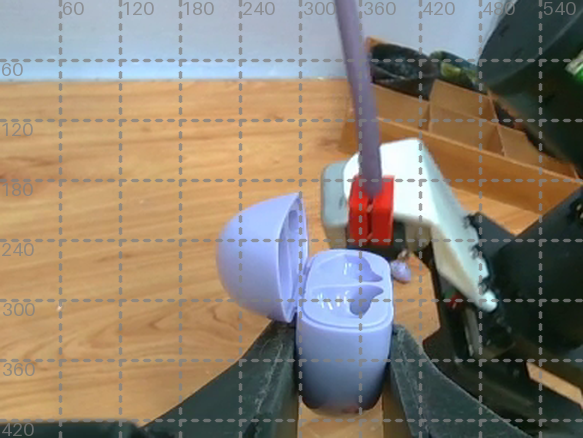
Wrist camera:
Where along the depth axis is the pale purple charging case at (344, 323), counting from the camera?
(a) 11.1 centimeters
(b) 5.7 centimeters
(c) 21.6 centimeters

(a)

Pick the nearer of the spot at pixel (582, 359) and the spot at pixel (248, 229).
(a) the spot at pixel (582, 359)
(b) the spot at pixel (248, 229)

(b)

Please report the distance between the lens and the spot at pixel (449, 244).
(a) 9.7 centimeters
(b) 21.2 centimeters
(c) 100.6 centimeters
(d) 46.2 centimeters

(b)

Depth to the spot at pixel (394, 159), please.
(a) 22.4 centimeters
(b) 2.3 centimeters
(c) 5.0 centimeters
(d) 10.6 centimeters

(a)

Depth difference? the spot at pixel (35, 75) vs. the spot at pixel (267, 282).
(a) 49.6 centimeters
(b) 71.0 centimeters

(a)

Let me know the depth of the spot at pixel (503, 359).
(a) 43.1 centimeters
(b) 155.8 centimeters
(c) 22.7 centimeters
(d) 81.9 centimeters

(c)

